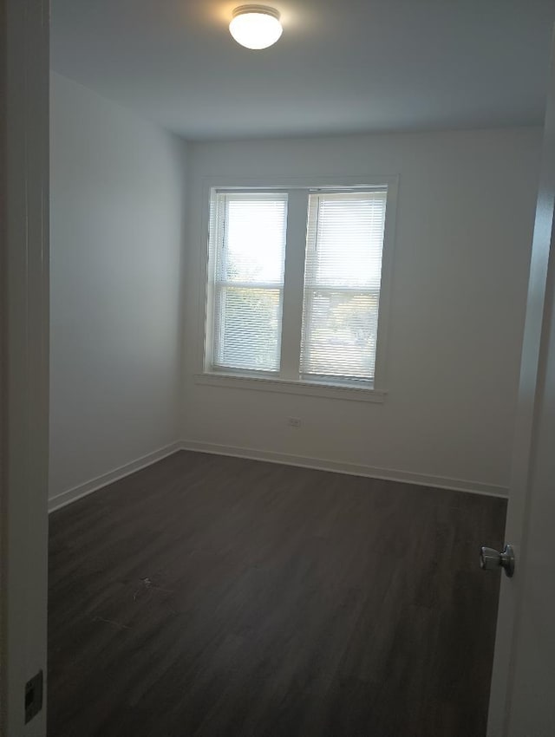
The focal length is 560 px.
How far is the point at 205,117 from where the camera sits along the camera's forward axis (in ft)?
14.1

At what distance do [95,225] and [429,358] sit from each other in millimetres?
2811

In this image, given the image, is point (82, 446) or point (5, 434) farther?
point (82, 446)

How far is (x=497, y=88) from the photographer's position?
11.2ft

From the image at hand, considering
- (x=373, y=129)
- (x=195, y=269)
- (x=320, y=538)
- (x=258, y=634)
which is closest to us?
(x=258, y=634)

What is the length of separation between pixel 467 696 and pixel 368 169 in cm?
384

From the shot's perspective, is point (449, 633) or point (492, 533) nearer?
point (449, 633)

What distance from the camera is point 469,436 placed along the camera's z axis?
15.0 ft

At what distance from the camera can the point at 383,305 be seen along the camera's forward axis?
4.71 meters

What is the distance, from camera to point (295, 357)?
507cm

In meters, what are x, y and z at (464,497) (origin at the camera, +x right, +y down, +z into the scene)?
(1.51, 1.04, 4.49)

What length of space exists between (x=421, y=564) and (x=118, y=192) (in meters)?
3.35

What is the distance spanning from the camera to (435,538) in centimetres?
369

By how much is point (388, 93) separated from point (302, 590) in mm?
3087

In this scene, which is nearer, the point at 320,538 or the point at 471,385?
the point at 320,538

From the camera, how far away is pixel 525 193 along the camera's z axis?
13.9ft

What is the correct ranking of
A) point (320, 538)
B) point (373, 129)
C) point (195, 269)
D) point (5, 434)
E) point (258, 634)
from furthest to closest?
point (195, 269)
point (373, 129)
point (320, 538)
point (258, 634)
point (5, 434)

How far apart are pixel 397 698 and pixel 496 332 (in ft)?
9.95

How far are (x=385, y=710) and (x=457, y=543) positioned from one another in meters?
1.70

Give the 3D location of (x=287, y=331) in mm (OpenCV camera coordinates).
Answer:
(91, -336, 5066)

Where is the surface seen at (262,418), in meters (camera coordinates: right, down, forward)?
(-0.14, 0.47, 5.20)

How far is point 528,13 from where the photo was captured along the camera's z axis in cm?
250

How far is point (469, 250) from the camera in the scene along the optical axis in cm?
444
